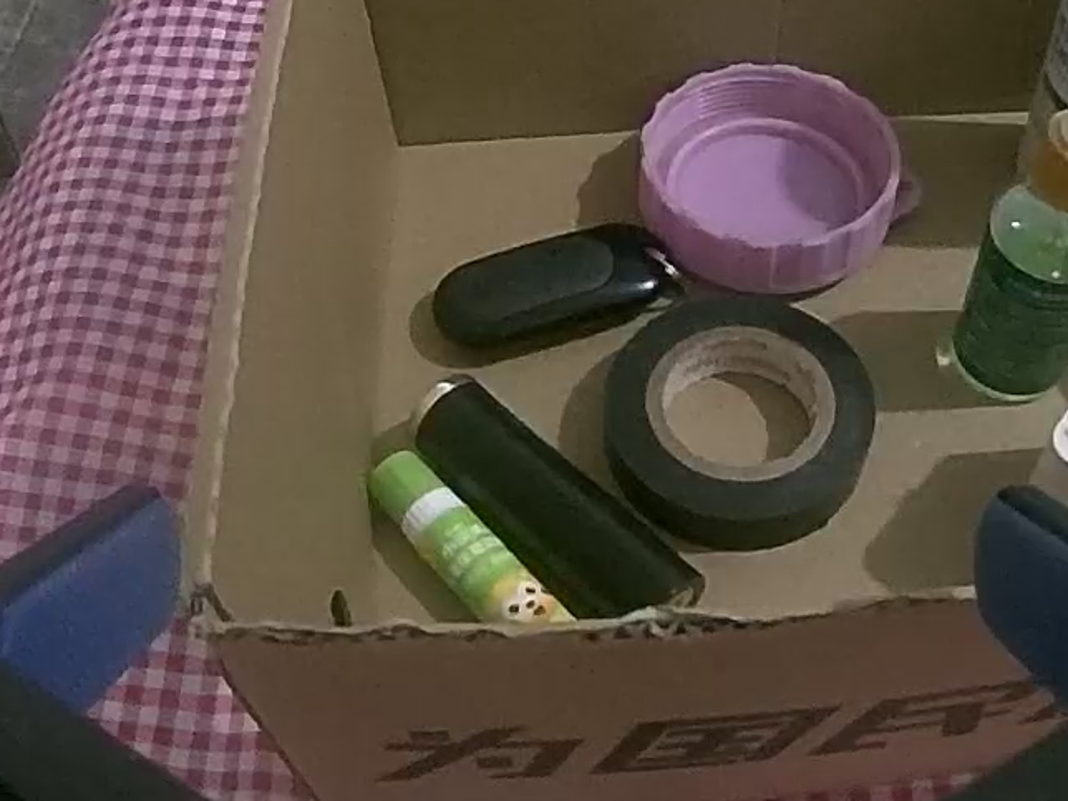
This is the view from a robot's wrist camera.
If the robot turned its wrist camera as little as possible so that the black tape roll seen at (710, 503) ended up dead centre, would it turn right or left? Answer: right
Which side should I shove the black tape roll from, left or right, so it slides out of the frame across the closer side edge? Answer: left
